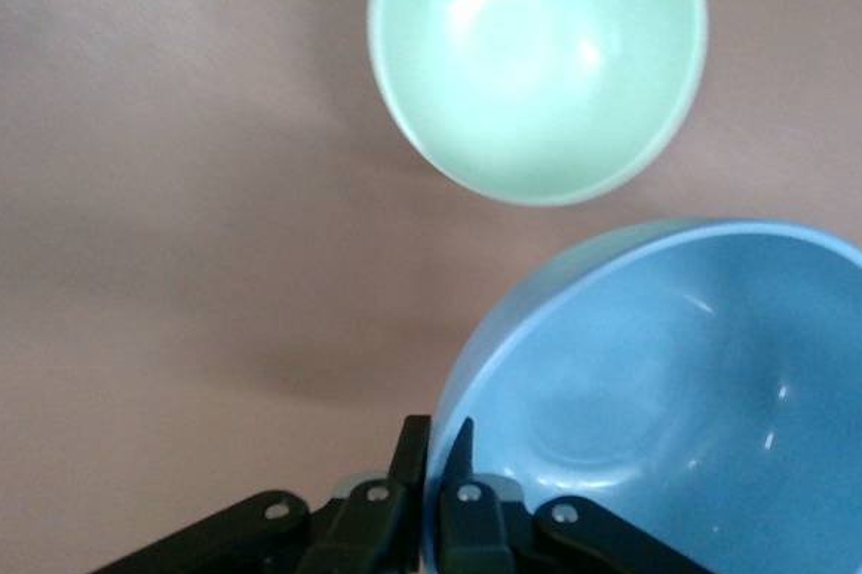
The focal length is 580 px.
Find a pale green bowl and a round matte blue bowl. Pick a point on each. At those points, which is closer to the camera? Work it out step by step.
Pale green bowl: at (536, 18), depth ≈ 26.6 cm
Round matte blue bowl: at (721, 380), depth ≈ 18.6 cm
Comparison: 18.6 < 26.6
Closer: round matte blue bowl
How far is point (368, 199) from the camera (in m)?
0.284
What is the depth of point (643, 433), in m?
0.196
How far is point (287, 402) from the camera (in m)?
0.302
